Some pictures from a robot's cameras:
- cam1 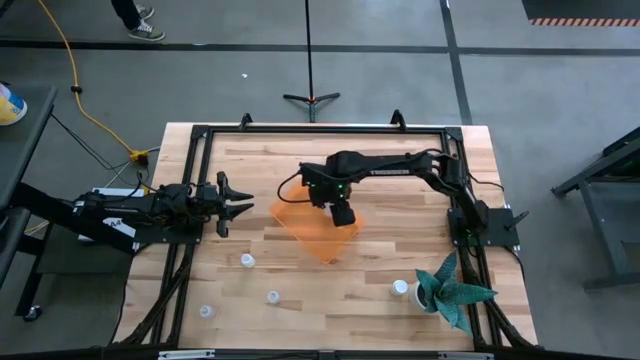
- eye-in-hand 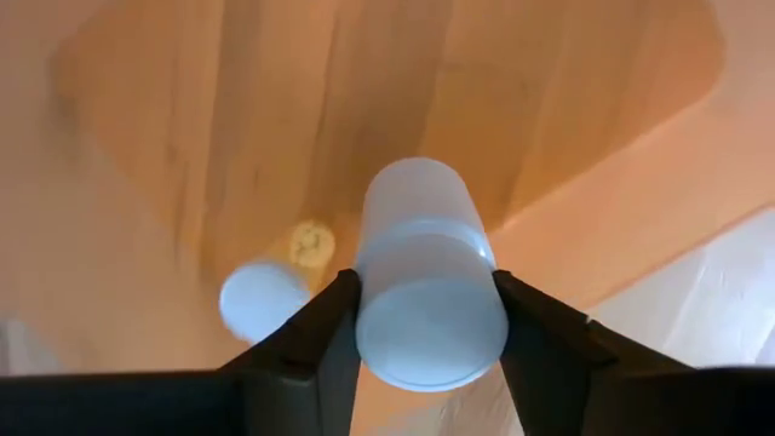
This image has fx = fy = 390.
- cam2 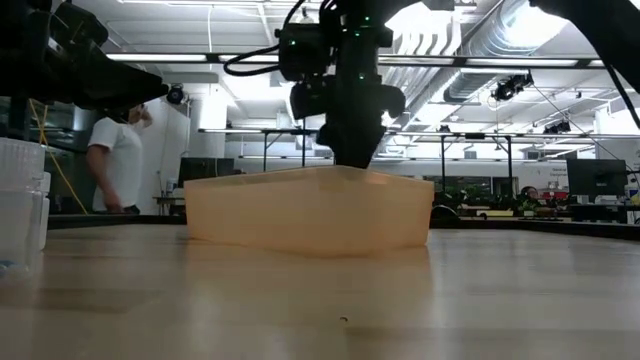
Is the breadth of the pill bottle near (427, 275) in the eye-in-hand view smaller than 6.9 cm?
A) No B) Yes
B) Yes
